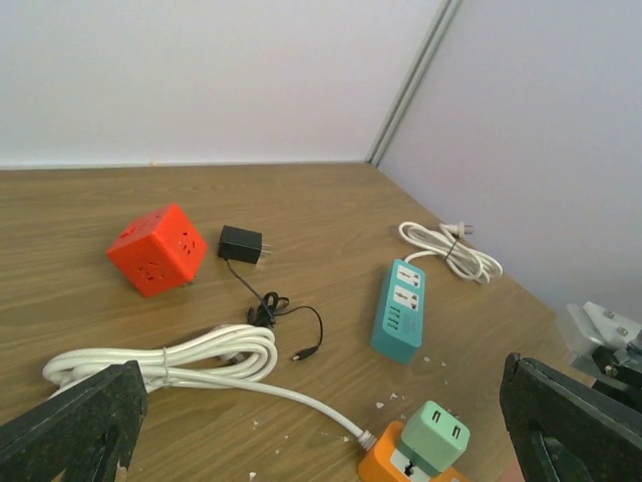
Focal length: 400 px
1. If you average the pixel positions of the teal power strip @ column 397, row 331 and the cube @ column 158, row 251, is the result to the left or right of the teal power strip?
left
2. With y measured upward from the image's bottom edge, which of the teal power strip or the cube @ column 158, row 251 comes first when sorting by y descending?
the cube
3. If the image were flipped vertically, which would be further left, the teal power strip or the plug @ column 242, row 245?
the plug
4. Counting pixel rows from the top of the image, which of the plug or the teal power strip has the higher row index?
the teal power strip
